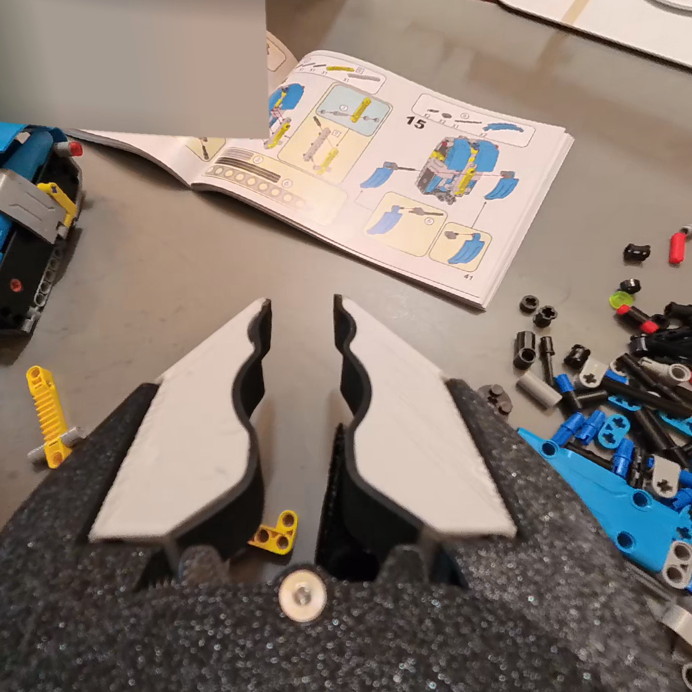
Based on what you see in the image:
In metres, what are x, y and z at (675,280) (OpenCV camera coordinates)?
(0.149, -0.030, 0.199)

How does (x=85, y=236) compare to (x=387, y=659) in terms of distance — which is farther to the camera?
(x=85, y=236)

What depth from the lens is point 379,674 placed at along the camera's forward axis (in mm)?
46

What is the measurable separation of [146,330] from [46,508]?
153 mm

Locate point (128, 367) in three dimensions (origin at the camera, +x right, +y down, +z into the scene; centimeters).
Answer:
(-11.1, 1.1, 19.1)

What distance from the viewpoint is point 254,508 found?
0.241 ft

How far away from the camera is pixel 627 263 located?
0.204 meters

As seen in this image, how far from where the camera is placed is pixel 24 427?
0.590 ft

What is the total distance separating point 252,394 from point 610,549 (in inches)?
3.05

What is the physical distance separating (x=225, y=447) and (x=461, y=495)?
44 millimetres

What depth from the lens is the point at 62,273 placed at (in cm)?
21.7

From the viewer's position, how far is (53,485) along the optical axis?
0.214 ft

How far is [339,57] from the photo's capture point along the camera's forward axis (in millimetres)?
257

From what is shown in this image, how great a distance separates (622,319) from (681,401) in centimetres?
4.0

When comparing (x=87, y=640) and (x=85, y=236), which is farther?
(x=85, y=236)

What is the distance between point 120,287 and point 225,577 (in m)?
0.201

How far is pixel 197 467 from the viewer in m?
0.071

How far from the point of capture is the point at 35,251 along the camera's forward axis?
0.658 feet

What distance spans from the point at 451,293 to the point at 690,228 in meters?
0.116

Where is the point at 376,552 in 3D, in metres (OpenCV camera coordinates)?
(0.005, 0.040, 0.078)
